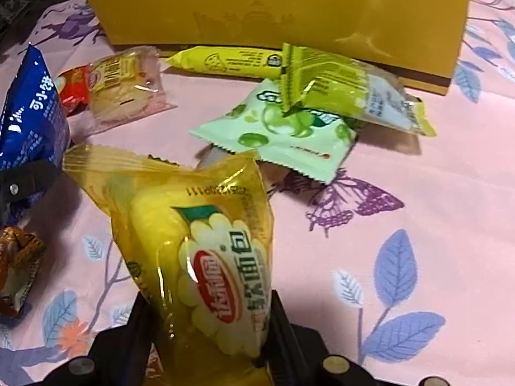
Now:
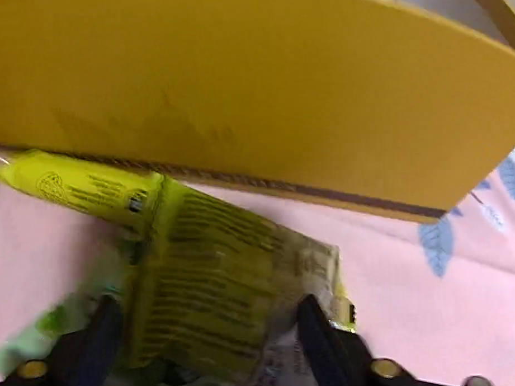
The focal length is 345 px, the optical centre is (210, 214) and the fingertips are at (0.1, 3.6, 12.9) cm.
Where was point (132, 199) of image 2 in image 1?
[269, 59]
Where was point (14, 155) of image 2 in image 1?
[164, 50]
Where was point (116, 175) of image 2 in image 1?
[257, 49]
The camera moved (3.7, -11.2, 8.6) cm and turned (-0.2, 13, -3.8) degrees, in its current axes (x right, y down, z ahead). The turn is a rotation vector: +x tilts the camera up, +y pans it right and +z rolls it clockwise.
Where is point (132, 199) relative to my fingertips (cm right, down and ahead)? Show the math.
In image 1: (269, 59)
Lens distortion: too large to triangulate
Depth by eye ≈ 15.9 cm
Right of the camera = (x - centre x) · depth / focal length = (132 - 210) · 15.9 / 345 = -3.6 cm
Down from the camera = (y - centre y) · depth / focal length = (199 - 214) · 15.9 / 345 = -0.7 cm
From the fingertips = (right, down, depth) - fingertips = (-3.6, -0.7, 15.9) - (0.1, 3.6, 12.9) = (-3.7, -4.3, 3.0) cm
If I closed now, would that point be between the fingertips? no
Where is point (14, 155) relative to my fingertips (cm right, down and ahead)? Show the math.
In image 1: (164, 50)
Lens distortion: too large to triangulate
Depth by eye ≈ 19.3 cm
Right of the camera ≈ -12.5 cm
Down from the camera ≈ -3.8 cm
From the fingertips = (right, down, depth) - fingertips = (-12.5, -3.8, 19.3) - (0.1, 3.6, 12.9) = (-12.6, -7.4, 6.4) cm
If I closed now, would that point be between the fingertips? no
